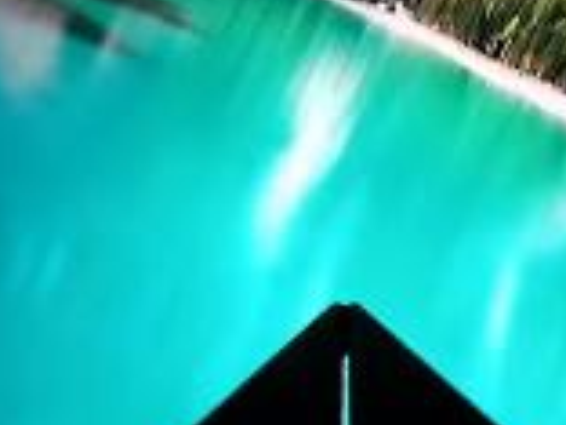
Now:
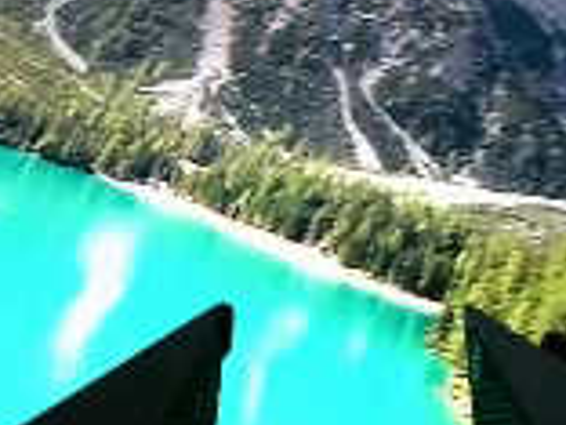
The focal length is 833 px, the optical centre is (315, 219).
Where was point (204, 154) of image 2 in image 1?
out of view
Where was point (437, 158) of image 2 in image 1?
out of view
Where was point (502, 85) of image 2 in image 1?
out of view
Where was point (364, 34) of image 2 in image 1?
out of view
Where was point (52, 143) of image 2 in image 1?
out of view
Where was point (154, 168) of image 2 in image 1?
out of view
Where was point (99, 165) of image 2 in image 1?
out of view
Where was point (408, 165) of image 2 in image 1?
out of view
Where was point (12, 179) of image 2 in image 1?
out of view
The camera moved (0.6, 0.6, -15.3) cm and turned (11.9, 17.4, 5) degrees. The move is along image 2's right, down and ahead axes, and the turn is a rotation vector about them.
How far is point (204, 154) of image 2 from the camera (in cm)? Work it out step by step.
In image 1: out of view, so can't triangulate
Estimated depth ~ 68.1 cm
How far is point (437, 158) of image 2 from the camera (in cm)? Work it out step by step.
In image 1: out of view, so can't triangulate
Estimated depth ~ 70.3 cm
